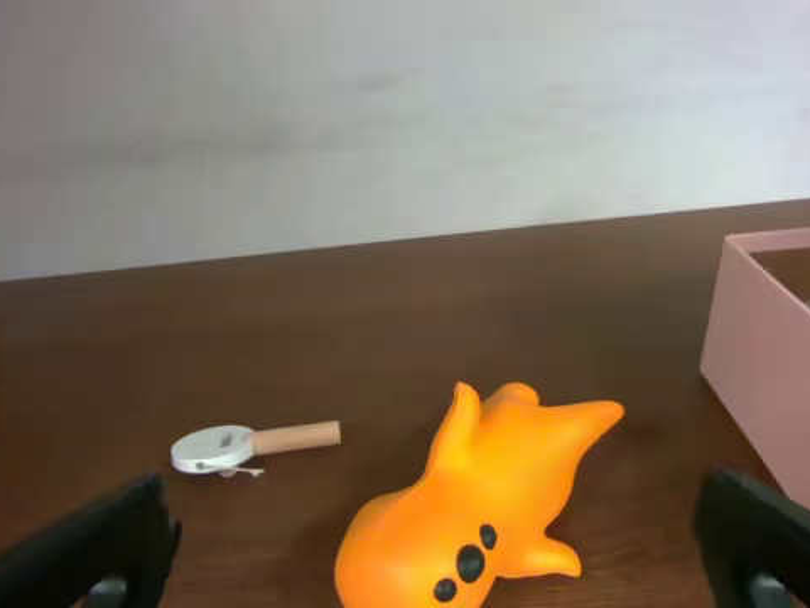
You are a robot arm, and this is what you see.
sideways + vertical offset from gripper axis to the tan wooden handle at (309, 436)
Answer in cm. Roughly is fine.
left by 8 cm; down by 15 cm

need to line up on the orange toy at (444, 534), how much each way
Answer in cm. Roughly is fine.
right by 0 cm; down by 10 cm

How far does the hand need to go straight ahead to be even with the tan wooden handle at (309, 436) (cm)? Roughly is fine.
roughly 20 cm

